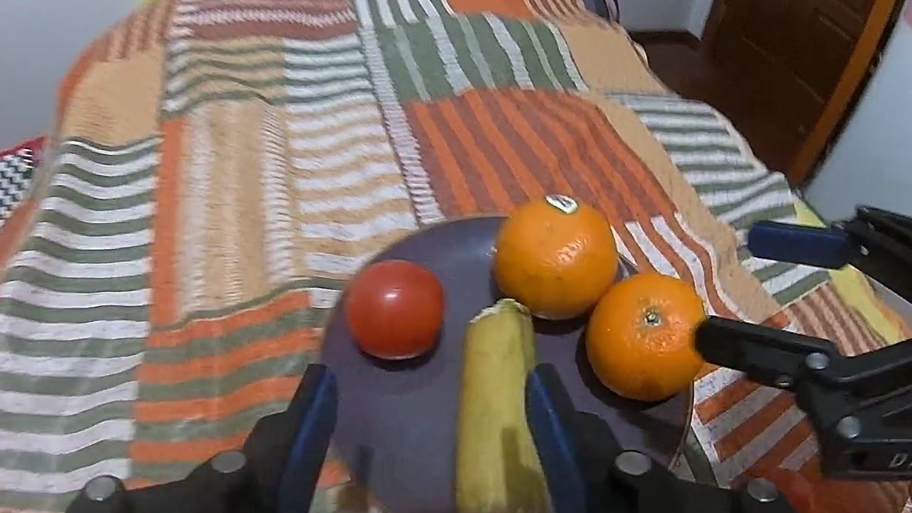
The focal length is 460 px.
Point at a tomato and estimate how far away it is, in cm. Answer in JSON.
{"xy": [393, 304], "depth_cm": 20.8}
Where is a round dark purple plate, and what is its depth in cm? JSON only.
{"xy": [397, 411], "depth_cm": 21.3}
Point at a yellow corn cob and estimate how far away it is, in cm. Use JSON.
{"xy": [500, 478], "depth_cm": 15.4}
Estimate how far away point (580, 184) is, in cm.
30.8
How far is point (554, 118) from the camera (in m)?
0.36
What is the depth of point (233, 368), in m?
0.22
